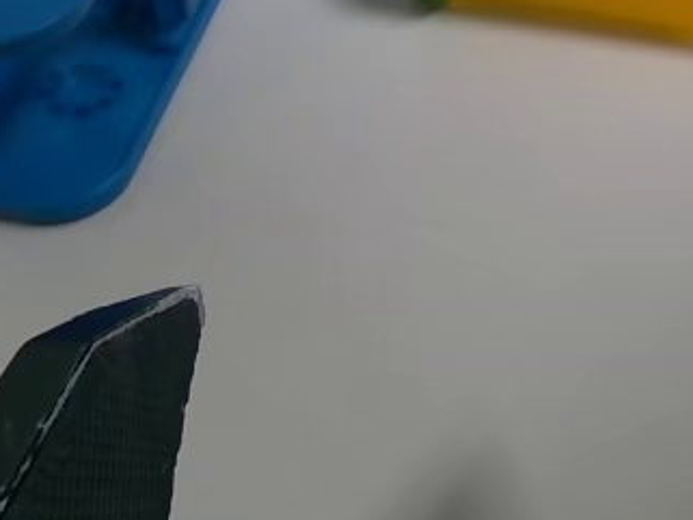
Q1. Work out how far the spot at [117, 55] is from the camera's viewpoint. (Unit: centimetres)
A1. 20.0 cm

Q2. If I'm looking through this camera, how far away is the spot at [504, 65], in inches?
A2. 8.1 in

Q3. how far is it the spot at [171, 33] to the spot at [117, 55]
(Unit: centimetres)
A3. 1.3 cm

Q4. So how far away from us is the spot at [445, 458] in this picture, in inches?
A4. 5.6 in

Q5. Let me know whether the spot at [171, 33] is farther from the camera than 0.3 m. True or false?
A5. false

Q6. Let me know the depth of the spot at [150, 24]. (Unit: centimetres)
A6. 20.1 cm

